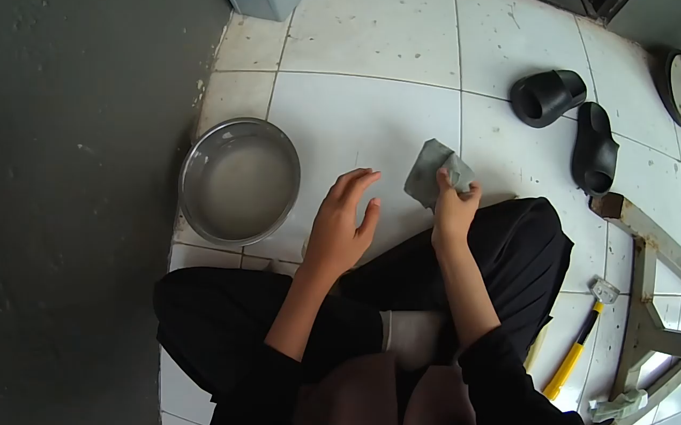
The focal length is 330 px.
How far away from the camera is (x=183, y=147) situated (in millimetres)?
624

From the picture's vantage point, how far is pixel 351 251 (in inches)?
14.92

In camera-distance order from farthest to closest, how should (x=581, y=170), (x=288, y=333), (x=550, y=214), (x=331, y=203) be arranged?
1. (x=581, y=170)
2. (x=550, y=214)
3. (x=331, y=203)
4. (x=288, y=333)

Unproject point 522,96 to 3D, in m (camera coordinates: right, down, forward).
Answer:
(0.391, -0.250, 0.601)

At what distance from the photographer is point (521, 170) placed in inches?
23.96

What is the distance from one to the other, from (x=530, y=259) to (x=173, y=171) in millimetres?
665

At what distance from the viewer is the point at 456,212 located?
400 mm

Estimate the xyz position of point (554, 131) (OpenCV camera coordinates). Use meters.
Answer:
(0.480, -0.184, 0.612)

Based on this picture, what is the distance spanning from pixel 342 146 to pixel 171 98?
0.347 m

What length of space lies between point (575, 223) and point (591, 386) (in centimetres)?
39.1

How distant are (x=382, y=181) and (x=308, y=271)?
0.303 meters

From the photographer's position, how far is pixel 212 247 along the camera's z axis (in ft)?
2.034

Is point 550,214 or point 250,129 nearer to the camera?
point 550,214

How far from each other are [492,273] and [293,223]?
366 millimetres

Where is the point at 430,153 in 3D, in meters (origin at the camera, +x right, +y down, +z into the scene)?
(0.133, -0.088, 0.472)

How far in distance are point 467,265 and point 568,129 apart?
505 mm

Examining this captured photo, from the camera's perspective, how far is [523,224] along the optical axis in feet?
1.497

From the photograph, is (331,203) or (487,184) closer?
(331,203)

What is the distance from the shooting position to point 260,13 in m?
0.638

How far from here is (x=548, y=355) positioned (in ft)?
1.757

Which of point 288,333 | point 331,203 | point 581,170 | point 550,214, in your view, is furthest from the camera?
point 581,170

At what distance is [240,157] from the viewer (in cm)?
62.2

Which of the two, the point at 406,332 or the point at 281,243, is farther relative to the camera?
the point at 281,243
